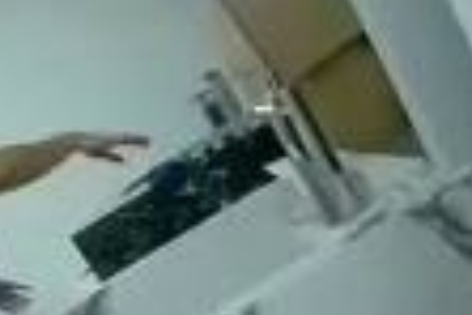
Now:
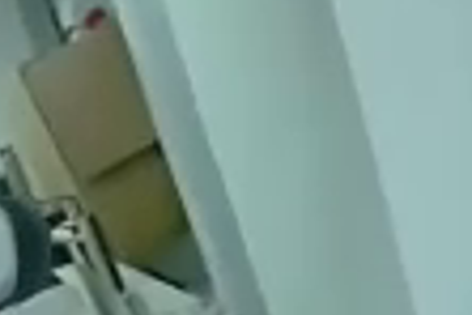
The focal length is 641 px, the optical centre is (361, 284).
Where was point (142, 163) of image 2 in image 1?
[350, 55]
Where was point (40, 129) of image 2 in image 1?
[239, 39]
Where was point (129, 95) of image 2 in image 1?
out of view
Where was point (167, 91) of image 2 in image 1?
out of view
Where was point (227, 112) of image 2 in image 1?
out of view
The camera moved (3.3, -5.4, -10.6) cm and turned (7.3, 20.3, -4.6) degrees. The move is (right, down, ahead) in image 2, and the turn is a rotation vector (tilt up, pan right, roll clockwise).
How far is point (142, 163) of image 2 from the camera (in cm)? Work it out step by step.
Match in image 1: (350, 55)
Lens distortion: too large to triangulate
Depth ≈ 125.9 cm
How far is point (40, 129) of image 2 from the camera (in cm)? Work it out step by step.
Match in image 1: (239, 39)
Lens distortion: too large to triangulate
Depth ≈ 119.4 cm
